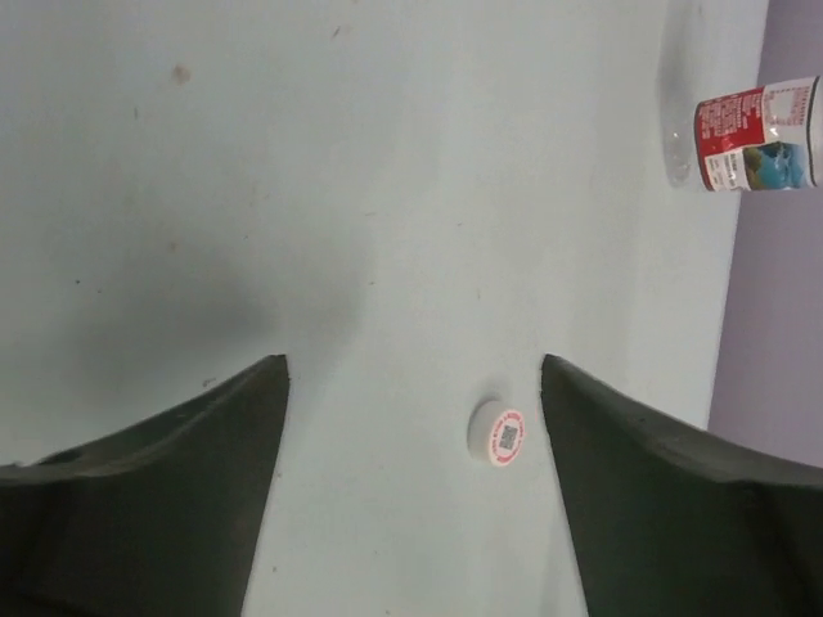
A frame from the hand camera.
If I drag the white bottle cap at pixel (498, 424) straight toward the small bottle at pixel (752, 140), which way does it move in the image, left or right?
right

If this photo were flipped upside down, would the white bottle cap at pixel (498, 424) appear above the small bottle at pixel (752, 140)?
yes

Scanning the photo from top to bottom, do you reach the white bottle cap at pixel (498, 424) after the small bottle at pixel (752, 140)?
yes

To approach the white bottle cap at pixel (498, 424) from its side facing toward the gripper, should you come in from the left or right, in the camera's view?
left

